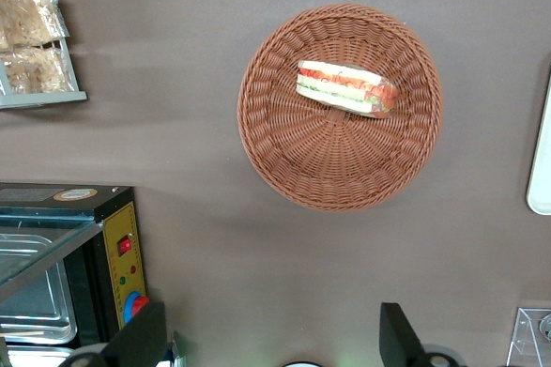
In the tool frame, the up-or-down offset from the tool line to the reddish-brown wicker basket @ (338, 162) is 2.7 cm up.
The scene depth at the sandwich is 45.8 cm.
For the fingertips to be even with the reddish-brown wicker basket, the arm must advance 43.1 cm.
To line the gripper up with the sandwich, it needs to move 6.9 cm right.
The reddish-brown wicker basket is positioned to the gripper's right.
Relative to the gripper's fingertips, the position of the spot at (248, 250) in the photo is higher.
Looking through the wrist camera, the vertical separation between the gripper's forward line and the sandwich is 13.1 cm up.
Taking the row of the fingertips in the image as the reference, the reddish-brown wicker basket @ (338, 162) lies above it.
